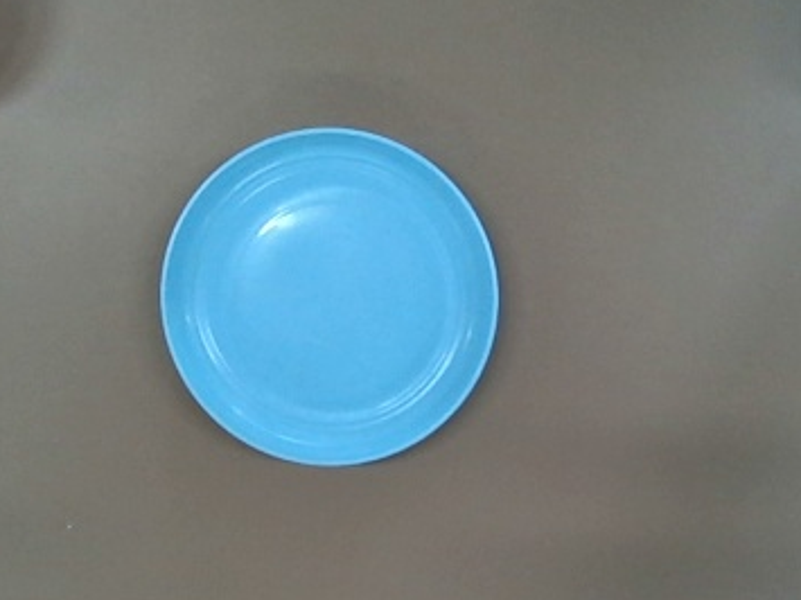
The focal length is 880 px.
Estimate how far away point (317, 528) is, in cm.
56.6
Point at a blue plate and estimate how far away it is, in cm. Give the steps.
Position in the image: (328, 285)
Edges: (161, 296), (497, 296)
Apparent size = 497 - 161 = 336 px
Actual size: about 20.0 cm
Depth = focal length * actual size / apparent size = 880 * 20.0 / 336 = 52.4 cm
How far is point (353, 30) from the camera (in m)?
0.513
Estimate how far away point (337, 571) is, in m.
0.571
